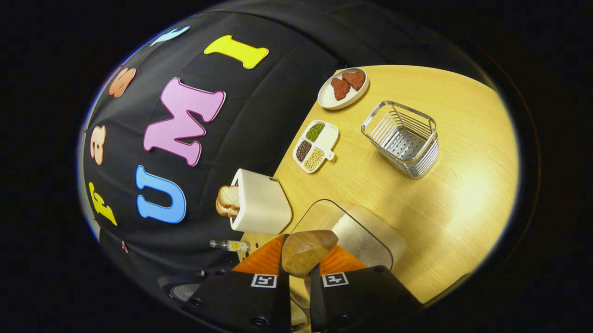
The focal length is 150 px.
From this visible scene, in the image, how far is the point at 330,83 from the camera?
49.4cm

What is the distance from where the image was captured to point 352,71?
1.277 feet

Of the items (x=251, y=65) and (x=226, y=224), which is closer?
(x=251, y=65)

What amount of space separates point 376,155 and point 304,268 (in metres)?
0.30

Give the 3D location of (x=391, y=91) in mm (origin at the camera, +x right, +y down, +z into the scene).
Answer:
(258, -247, 291)

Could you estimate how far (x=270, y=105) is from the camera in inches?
24.12

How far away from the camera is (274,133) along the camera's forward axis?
668mm

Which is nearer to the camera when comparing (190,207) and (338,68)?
(190,207)

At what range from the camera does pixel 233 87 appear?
50.7cm

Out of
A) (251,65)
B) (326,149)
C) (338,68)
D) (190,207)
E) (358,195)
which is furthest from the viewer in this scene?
(338,68)

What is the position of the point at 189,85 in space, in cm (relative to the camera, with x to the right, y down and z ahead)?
(-46.9, -41.9, 40.5)

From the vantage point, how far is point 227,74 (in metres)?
0.47

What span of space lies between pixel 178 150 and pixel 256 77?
506 millimetres

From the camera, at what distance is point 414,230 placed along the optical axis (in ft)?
0.59

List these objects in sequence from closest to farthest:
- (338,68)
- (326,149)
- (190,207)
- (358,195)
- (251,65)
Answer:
(358,195)
(326,149)
(251,65)
(190,207)
(338,68)

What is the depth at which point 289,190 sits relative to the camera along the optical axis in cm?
51.5

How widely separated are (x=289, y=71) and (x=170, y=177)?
2.665 feet

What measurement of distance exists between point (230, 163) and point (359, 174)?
0.54 metres

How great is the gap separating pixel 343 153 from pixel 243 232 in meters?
0.75

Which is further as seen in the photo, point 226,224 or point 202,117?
point 226,224

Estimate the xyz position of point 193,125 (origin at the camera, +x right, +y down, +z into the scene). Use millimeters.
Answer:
(-439, -218, 490)

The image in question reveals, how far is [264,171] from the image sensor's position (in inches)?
27.67

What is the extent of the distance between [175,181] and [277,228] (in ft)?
1.76
